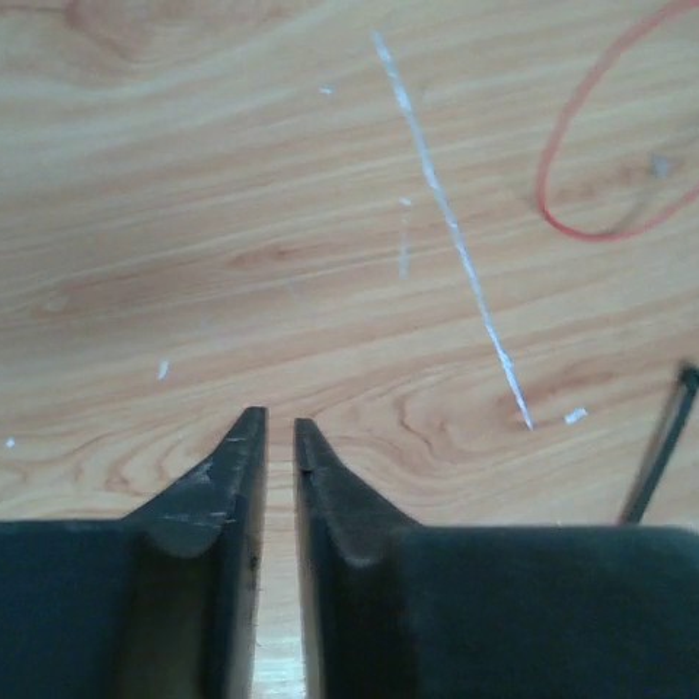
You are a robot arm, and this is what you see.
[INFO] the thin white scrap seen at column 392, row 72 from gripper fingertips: 15.6 cm
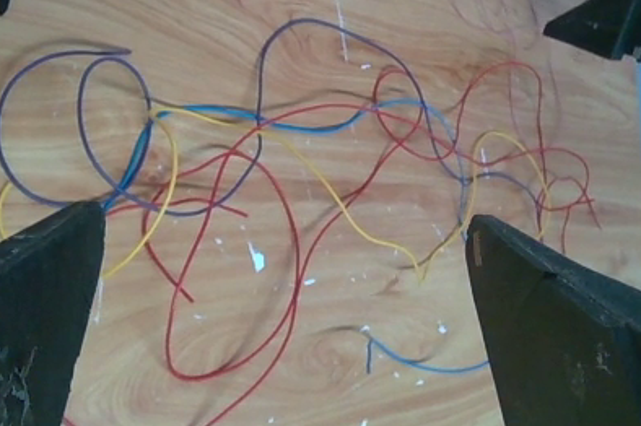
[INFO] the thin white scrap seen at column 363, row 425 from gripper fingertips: 29.3 cm
